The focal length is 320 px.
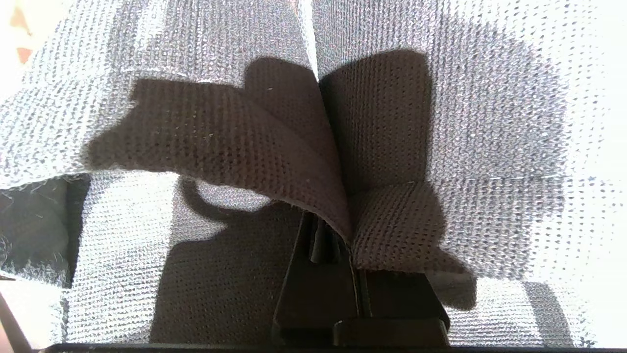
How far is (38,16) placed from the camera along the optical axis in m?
0.408

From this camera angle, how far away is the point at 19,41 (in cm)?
42.0
